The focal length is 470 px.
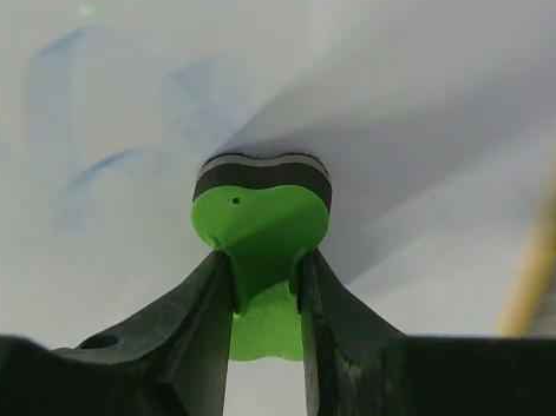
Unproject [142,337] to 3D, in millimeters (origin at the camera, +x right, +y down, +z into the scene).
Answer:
(-22, 21, 76)

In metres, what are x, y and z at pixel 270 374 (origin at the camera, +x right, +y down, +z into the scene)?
(-0.003, 0.076, 0.213)

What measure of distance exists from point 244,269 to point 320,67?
0.196 ft

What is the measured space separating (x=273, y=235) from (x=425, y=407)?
9.7 cm

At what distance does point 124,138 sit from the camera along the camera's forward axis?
0.135 meters

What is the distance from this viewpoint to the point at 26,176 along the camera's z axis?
5.57 inches

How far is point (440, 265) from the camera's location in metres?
0.165

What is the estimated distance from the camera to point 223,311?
11.9cm

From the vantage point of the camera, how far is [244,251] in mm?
130

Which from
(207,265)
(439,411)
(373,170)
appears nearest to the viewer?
(439,411)

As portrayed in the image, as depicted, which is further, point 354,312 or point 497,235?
point 497,235

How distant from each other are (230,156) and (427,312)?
0.101 meters

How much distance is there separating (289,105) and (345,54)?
20 mm

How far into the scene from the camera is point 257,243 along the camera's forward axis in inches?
5.07

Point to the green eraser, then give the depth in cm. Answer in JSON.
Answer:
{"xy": [259, 217], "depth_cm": 12.4}

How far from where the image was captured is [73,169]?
14.1 centimetres

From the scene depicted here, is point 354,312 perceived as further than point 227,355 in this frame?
No

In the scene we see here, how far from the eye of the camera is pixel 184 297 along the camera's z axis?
0.322 ft
